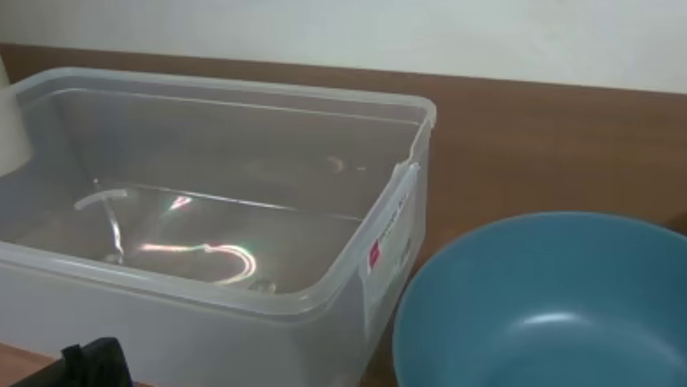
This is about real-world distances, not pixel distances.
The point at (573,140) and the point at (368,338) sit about 289 mm from each other.
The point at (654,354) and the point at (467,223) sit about 158 mm from each other.
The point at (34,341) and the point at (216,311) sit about 161 mm from each other.
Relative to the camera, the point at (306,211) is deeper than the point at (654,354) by 155 mm.
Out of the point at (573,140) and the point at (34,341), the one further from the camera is the point at (573,140).
